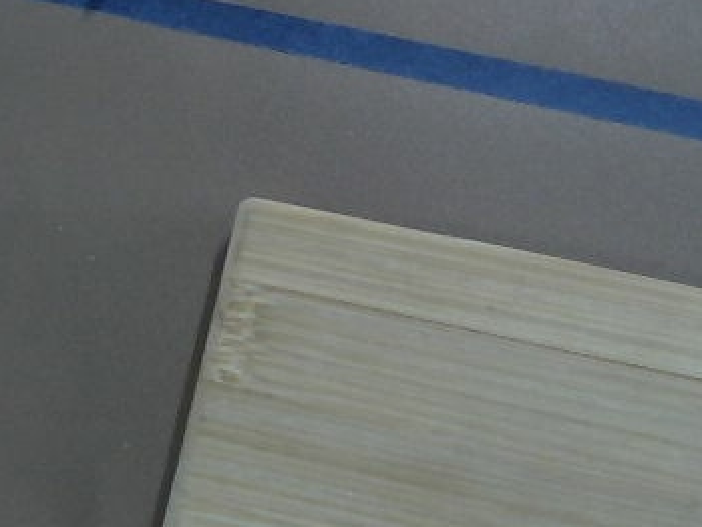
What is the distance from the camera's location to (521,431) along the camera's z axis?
0.666ft

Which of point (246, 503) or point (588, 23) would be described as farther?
point (588, 23)

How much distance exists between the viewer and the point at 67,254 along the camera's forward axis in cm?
21.9

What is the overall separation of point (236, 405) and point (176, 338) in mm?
27

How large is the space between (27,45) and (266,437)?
0.115 m

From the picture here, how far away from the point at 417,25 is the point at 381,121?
0.089 feet

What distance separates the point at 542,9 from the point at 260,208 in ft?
0.296

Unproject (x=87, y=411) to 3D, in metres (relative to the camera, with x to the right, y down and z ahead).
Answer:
(-0.061, 0.034, 0.214)

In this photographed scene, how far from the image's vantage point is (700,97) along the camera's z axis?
0.235m

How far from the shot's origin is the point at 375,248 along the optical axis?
8.17 inches

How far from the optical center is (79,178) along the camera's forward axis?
0.222 metres

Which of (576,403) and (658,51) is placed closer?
(576,403)

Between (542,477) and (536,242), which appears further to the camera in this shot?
(536,242)

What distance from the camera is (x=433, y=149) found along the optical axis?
0.228 metres

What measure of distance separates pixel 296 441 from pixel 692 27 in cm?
14.2

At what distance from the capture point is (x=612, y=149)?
9.10 inches

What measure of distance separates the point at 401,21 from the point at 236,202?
6.2 cm

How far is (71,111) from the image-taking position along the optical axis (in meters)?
0.225

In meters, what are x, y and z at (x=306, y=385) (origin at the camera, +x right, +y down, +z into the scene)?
(-0.010, 0.026, 0.201)

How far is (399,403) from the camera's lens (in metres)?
0.202

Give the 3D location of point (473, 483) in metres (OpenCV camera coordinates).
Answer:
(0.025, 0.046, 0.201)
